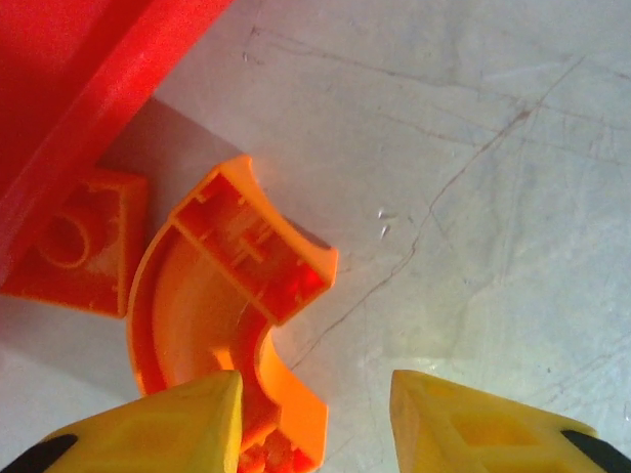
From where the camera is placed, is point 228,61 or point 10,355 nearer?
point 228,61

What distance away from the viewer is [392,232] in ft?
0.303

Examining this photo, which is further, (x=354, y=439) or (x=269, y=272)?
(x=354, y=439)

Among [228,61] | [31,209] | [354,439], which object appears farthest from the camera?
[354,439]

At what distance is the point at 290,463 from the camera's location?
9.2 centimetres

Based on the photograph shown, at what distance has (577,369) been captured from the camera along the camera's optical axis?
9.9cm

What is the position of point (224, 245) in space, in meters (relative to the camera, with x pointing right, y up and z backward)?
(-0.018, -0.002, -0.080)

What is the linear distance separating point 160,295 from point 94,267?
1.5 centimetres

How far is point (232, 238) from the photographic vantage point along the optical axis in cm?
7.9

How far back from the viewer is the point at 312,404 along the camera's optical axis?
0.104 metres

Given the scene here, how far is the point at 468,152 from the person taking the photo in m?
0.085

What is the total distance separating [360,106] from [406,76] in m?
0.011

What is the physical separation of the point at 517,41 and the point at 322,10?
0.127 ft

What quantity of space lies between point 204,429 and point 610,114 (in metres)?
0.097

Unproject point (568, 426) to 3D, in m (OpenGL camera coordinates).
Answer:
(0.041, -0.031, -0.064)

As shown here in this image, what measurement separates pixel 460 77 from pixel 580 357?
0.073 m

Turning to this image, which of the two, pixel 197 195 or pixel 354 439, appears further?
pixel 354 439

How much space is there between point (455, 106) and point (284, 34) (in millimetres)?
38

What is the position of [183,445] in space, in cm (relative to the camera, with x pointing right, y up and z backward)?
(-2.0, -3.2, -6.0)

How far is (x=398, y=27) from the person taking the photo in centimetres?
7.9

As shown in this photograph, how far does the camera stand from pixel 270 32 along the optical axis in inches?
3.22

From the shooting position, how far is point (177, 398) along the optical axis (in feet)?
0.245

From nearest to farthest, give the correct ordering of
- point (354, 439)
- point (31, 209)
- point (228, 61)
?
point (31, 209) → point (228, 61) → point (354, 439)
